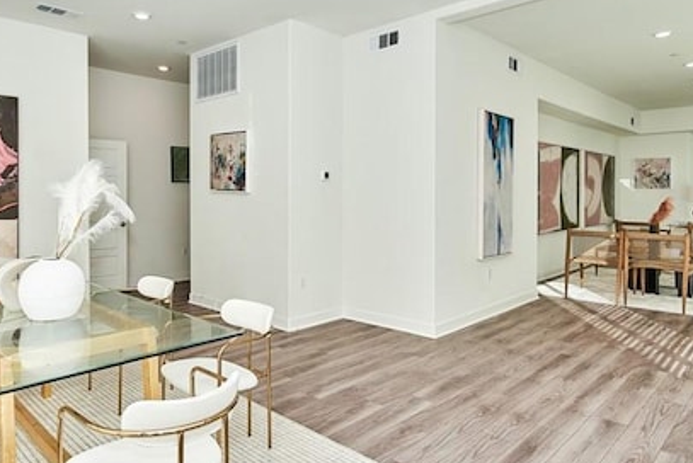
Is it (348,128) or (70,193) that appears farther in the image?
(348,128)

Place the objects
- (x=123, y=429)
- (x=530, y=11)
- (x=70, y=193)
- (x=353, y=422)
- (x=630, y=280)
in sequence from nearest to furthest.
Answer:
(x=123, y=429)
(x=70, y=193)
(x=353, y=422)
(x=530, y=11)
(x=630, y=280)

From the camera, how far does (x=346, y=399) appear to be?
3.32m

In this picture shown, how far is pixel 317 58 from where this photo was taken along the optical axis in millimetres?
4997

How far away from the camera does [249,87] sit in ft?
16.6

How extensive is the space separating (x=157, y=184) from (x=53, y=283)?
4879 millimetres

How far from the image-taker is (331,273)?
5294 millimetres

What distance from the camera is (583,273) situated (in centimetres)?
835

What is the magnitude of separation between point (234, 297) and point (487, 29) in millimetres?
3822

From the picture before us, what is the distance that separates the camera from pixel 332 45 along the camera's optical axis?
5178 millimetres

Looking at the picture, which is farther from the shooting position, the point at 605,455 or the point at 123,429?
the point at 605,455

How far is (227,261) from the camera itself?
536 cm

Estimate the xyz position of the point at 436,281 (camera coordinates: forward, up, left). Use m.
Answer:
(4.81, -0.45, -0.80)

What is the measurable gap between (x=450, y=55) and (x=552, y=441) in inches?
134

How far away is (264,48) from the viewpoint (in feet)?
16.0

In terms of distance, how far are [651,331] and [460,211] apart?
6.97 feet

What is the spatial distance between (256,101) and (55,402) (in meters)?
3.29

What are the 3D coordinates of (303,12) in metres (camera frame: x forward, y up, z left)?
(4.48, 2.00, 0.41)

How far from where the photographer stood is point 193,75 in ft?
18.5

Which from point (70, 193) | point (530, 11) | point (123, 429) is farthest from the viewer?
point (530, 11)

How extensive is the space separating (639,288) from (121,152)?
7198 millimetres

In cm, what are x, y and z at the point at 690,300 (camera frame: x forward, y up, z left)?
(689, -83, -416)

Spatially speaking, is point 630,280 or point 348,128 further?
point 630,280
